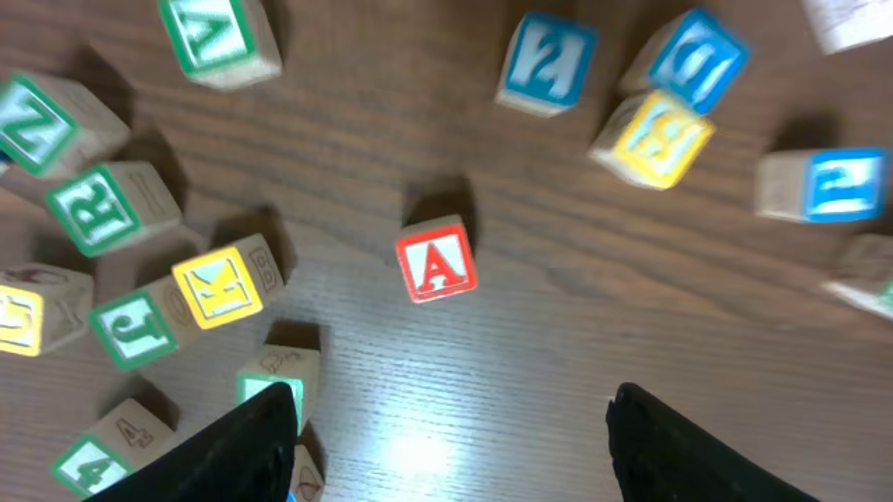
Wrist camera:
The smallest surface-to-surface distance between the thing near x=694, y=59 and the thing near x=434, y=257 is 9.0 cm.
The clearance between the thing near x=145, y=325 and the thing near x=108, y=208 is 1.8 cm.
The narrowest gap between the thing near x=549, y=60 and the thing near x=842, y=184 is 10.2 cm.
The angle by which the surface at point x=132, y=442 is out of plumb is 1°.
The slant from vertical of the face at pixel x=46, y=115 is 90°.
